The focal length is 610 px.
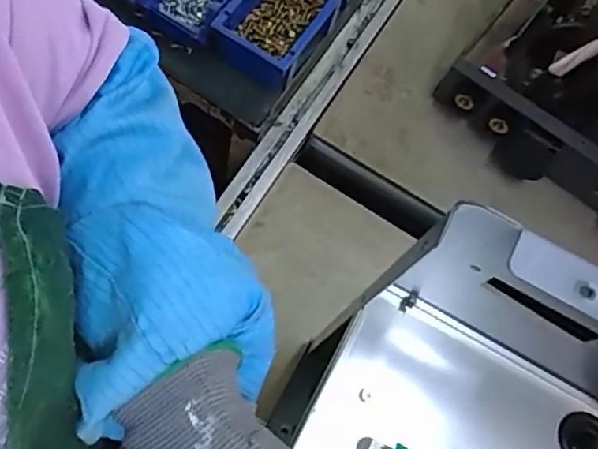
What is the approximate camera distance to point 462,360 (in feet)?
1.426

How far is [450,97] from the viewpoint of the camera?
74.1 cm

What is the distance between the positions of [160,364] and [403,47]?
66.3cm

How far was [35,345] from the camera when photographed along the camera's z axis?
9.02 inches

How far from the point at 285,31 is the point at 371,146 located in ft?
0.570

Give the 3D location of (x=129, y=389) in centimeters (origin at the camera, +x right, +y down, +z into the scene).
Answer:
(-7.0, 6.7, 25.3)

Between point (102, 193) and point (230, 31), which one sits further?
point (230, 31)

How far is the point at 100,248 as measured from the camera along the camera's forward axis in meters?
0.278

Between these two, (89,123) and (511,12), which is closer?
(89,123)

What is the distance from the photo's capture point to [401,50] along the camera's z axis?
0.811 meters

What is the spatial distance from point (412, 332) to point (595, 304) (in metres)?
0.193

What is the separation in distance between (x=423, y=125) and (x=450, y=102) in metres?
0.042

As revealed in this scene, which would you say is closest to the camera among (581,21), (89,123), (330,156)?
(89,123)

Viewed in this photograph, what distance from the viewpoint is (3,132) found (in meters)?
0.216

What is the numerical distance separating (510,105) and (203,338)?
537 mm

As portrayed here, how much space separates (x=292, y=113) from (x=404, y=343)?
1.203ft

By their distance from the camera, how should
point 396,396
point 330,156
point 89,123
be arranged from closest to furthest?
point 89,123
point 396,396
point 330,156

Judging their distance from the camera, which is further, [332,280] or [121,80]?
[332,280]

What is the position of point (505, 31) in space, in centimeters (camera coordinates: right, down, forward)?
(27.2, -25.8, 82.3)

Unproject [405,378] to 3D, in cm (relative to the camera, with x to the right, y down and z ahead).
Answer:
(8.9, 13.1, 56.1)

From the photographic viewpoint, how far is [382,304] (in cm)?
41.1

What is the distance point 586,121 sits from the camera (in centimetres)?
70.1

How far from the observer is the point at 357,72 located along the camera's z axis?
2.557 ft
